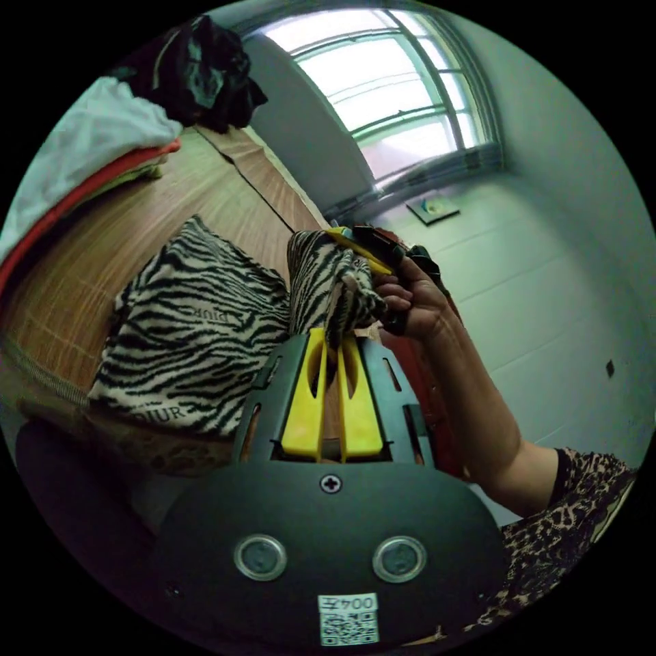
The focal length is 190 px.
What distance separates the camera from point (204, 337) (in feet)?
0.907

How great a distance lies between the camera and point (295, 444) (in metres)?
0.062

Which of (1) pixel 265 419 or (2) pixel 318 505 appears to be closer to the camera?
(2) pixel 318 505

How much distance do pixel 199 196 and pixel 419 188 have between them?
10.855 ft

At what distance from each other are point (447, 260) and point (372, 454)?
8.103 feet

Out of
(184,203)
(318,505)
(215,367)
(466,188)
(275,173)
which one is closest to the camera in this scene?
(318,505)

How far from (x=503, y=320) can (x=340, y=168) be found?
9.056 feet

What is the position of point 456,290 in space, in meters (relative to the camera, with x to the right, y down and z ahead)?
(1.324, -0.463, 1.756)

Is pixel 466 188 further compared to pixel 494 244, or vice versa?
pixel 466 188

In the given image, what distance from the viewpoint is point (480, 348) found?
1446 mm

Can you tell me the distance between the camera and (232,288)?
1.273 feet

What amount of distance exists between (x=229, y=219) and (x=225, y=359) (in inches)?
19.23

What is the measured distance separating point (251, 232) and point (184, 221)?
292 mm

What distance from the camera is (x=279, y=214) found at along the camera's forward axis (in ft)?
2.940

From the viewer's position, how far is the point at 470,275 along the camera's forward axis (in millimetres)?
1714

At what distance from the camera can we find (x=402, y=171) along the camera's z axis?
2.239 meters

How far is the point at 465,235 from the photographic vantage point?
1.868 meters

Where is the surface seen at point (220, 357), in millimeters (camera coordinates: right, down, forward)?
(-181, 37, 291)

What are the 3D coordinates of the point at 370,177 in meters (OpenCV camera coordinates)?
(0.604, -2.324, 2.274)

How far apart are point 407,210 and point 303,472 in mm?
3364

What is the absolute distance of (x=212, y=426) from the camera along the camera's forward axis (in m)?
0.235

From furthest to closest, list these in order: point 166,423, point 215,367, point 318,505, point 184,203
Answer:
point 184,203, point 215,367, point 166,423, point 318,505

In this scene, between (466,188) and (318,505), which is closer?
(318,505)
